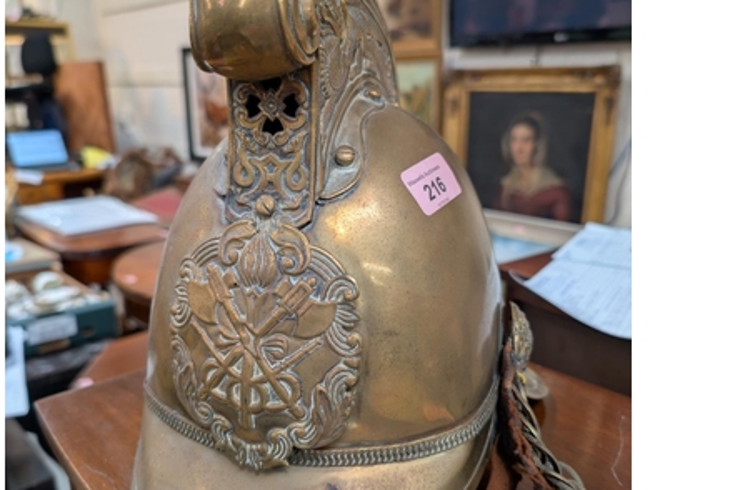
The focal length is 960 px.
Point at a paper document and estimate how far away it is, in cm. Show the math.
Position in the image: (85, 215)
Opposite edges: (19, 214), (155, 215)
Apparent size = √((155 − 19)² + (215 − 214)²) = 136 px
Actual size ≈ 44.5 cm
Distance = focal length × actual size / apparent size = 960 × 44.5 / 136 = 314.1 cm
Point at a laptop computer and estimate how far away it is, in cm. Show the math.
Position in the image: (39, 150)
Opposite edges: (7, 144), (77, 164)
Apparent size = √((77 − 7)² + (164 − 144)²) = 73 px
Actual size ≈ 29.6 cm
Distance = focal length × actual size / apparent size = 960 × 29.6 / 73 = 389.3 cm
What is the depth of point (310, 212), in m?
1.024
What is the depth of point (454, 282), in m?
1.054
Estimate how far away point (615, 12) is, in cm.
177.0
